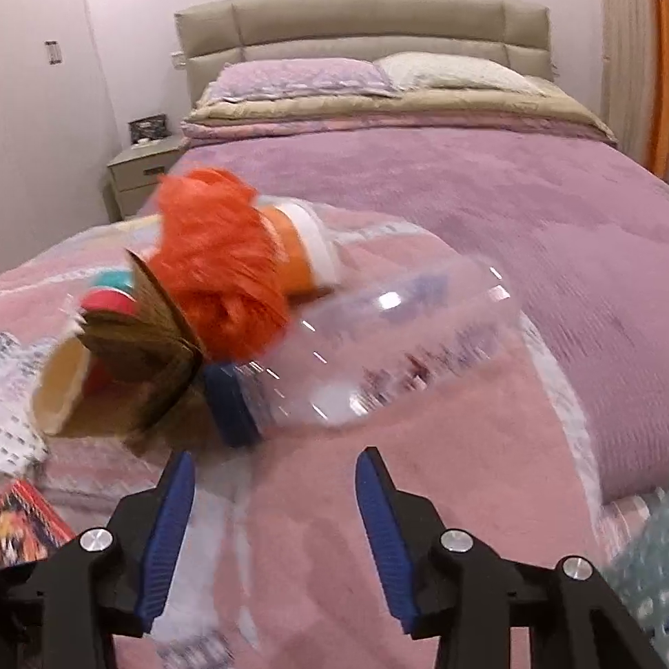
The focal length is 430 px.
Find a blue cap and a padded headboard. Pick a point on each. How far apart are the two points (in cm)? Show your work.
Blue cap: at (224, 393), depth ≈ 18.0 cm
Padded headboard: at (327, 21), depth ≈ 151.7 cm
Gap in the image plane ≈ 160.9 cm
Depth gap = 151.7 - 18.0 = 133.7 cm
Distance = sqrt(gap in the image plane^2 + depth gap^2) = sqrt(160.9^2 + 133.7^2) = 209.2 cm
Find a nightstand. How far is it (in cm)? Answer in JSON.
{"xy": [136, 169], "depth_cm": 190.5}
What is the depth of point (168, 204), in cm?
20.8
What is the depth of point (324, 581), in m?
0.15
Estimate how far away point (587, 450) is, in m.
0.17
